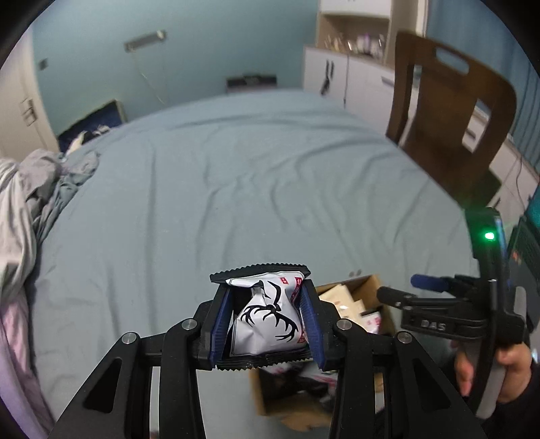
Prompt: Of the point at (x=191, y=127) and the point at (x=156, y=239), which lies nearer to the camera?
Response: the point at (x=156, y=239)

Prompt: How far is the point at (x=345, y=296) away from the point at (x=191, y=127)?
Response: 66.2 cm

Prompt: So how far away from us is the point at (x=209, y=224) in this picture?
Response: 36.1 cm

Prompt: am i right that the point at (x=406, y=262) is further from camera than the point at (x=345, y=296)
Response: yes

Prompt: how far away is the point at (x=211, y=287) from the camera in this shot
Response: 29.2 cm

